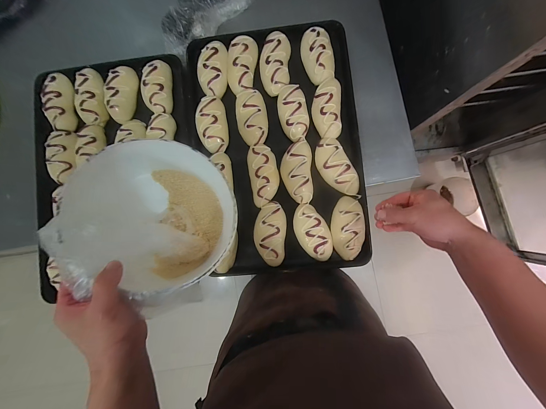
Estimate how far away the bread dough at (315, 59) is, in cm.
56.7
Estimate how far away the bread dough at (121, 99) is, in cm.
59.2
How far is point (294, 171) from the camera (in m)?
0.536
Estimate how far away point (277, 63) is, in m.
0.555
